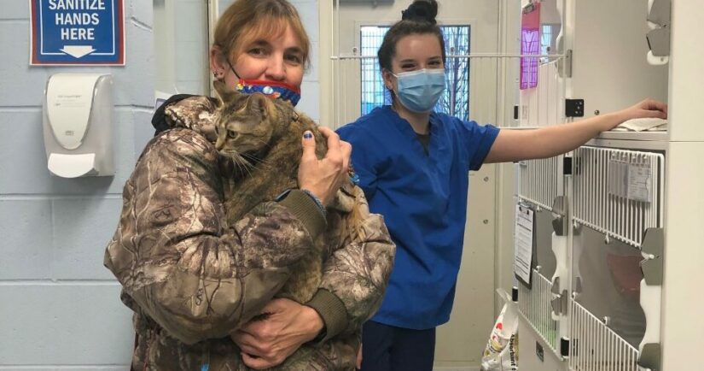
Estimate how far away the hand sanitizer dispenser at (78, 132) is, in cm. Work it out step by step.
Edges: (78, 73), (78, 177)
Physical size ≈ 23.7 cm
Size in pixels = 177 - 73 = 104 px
Focal length ≈ 620 px
Depth = focal length × physical size / size in pixels = 620 × 23.7 / 104 = 141.3 cm
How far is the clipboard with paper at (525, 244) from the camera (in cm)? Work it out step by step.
Edges: (524, 202), (521, 282)
Physical size ≈ 26.8 cm
Size in pixels = √((524 - 521)² + (282 - 202)²) = 80 px
Depth = focal length × physical size / size in pixels = 620 × 26.8 / 80 = 207.7 cm
